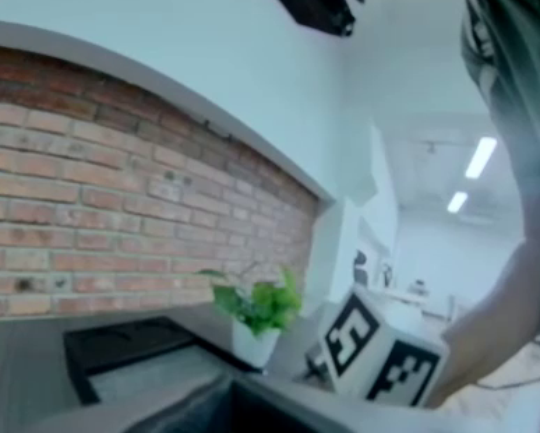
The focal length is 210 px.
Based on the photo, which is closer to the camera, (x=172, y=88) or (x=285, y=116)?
(x=172, y=88)

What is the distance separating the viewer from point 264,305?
40.4cm

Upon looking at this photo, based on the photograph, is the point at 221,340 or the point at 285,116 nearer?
the point at 221,340

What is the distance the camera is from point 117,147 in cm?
49.3

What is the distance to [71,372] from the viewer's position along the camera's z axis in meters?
0.156

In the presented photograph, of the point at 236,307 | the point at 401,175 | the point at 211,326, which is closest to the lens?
the point at 236,307

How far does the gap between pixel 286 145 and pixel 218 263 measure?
570 mm

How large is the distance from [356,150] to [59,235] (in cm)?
160.5

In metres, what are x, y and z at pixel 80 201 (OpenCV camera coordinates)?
(-0.462, -0.064, 0.407)

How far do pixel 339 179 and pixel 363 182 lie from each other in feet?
0.513

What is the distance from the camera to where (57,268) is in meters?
0.345

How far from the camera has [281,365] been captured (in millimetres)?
378

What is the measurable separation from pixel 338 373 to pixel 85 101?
732 millimetres

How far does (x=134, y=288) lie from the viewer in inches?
19.99

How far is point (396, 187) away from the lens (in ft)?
15.931

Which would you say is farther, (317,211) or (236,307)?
(317,211)

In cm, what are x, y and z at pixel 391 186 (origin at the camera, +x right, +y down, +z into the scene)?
(225.1, -62.3, 388.4)

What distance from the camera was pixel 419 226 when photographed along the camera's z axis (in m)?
5.394

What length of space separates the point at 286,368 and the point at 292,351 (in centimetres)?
9.1

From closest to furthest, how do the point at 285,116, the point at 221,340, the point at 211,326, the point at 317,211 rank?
the point at 221,340 < the point at 211,326 < the point at 285,116 < the point at 317,211

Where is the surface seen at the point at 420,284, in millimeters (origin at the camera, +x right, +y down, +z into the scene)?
(3908, 1496, 4799)

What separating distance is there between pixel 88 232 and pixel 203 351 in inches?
16.81

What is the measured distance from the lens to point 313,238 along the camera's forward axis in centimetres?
149.0
